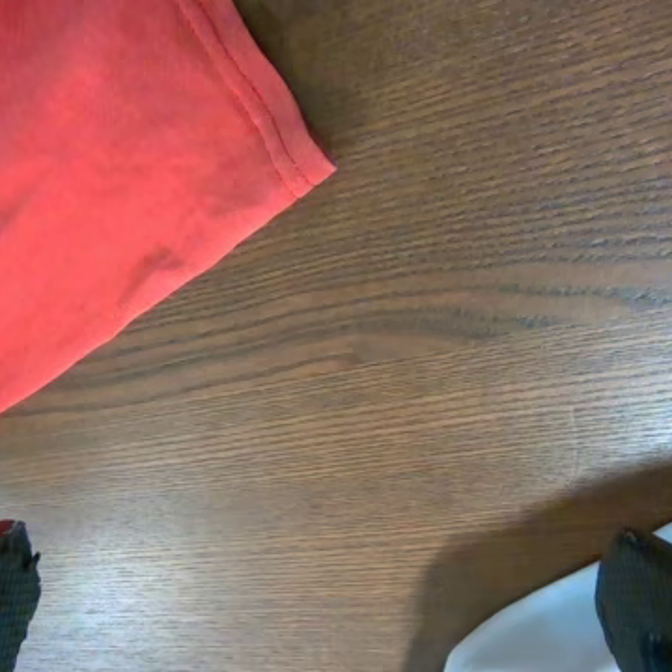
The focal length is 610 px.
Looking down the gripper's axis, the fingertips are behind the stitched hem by 0.13 m.
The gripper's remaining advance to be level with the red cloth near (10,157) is 0.15 m.
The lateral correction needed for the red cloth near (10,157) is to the left.
